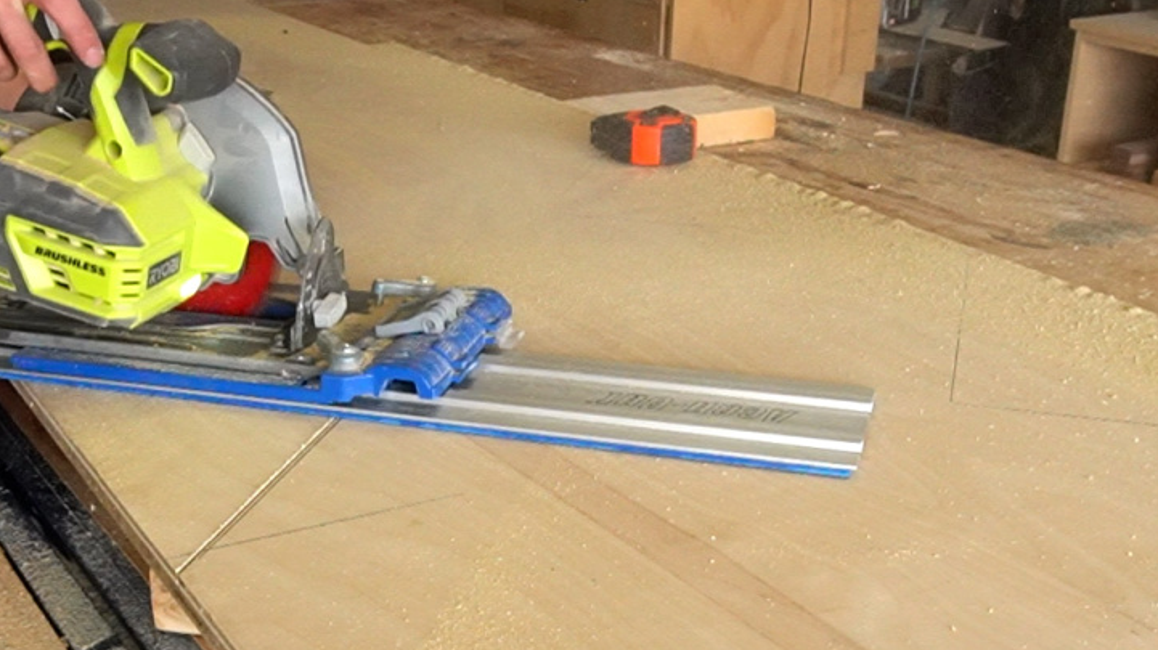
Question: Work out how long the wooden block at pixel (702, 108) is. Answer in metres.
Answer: Around 0.175 m long.

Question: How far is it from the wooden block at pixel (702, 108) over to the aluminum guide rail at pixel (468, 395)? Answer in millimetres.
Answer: approx 633 mm

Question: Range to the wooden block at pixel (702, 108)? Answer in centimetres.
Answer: Its depth is about 176.0 cm.

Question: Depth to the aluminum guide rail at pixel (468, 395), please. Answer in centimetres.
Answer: Looks like 120.3 cm.

